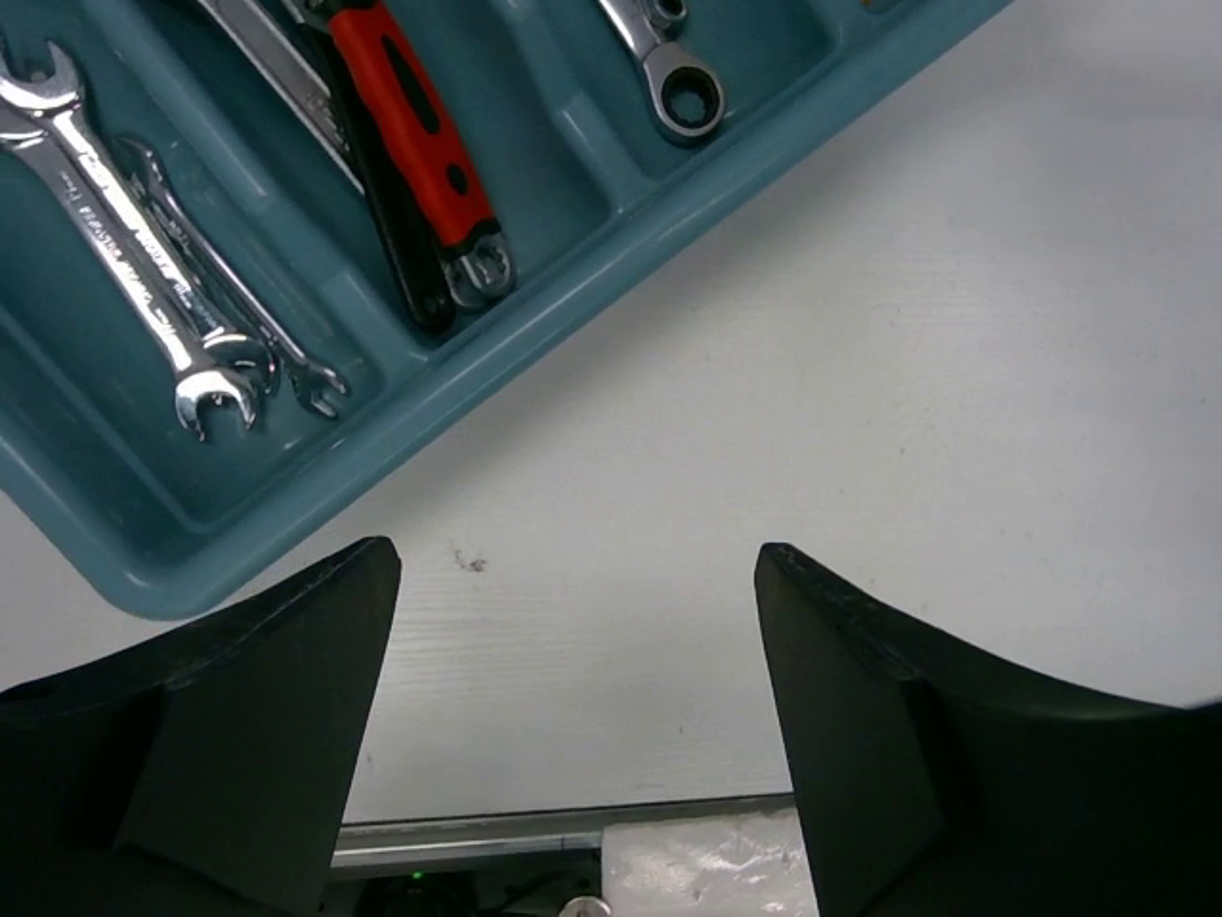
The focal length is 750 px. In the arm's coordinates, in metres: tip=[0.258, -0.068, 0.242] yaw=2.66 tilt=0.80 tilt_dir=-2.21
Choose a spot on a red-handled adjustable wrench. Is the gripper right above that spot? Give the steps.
Red-handled adjustable wrench: at (422, 134)
Where the gripper would land: (522, 459)
Offset right in the image ≈ -0.044 m
Offset up in the image ≈ 0.140 m
Image right, in the arm's axes = (cos(yaw), sin(yaw)) = (cos(2.66), sin(2.66)) = (-0.886, 0.463)
Image up, in the arm's axes = (-sin(yaw), cos(yaw)) = (-0.463, -0.886)
Move = offset right × image right + offset up × image up = -0.044 × (-0.886, 0.463) + 0.140 × (-0.463, -0.886) = (-0.026, -0.144) m
Target = tip + move = (0.258, -0.068) + (-0.026, -0.144) = (0.232, -0.212) m
Length of the move = √((-0.026)² + (-0.144)²) = 0.146 m
Lined up (within 0.02 m)? 0.146 ≥ 0.02, so no
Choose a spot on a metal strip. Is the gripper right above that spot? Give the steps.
Metal strip: at (499, 831)
Where the gripper would land: (522, 459)
Offset right in the image ≈ -0.014 m
Offset up in the image ≈ -0.202 m
Image right, in the arm's axes = (cos(yaw), sin(yaw)) = (cos(2.66), sin(2.66)) = (-0.886, 0.463)
Image up, in the arm's axes = (-sin(yaw), cos(yaw)) = (-0.463, -0.886)
Move = offset right × image right + offset up × image up = -0.014 × (-0.886, 0.463) + (-0.202) × (-0.463, -0.886) = (0.106, 0.172) m
Target = tip + move = (0.258, -0.068) + (0.106, 0.172) = (0.364, 0.104) m
Length of the move = √(0.106² + 0.172²) = 0.202 m
Lined up (within 0.02 m)? 0.202 ≥ 0.02, so no
